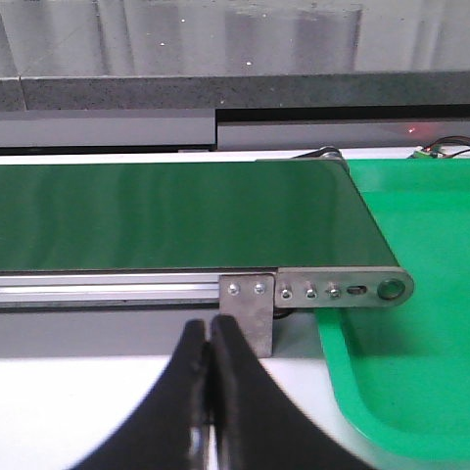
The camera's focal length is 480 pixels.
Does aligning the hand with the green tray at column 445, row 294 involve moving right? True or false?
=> true
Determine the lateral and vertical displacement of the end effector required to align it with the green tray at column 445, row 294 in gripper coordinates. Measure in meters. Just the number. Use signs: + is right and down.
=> 0.176, 0.108
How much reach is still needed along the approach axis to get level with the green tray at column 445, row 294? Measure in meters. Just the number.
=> 0.229
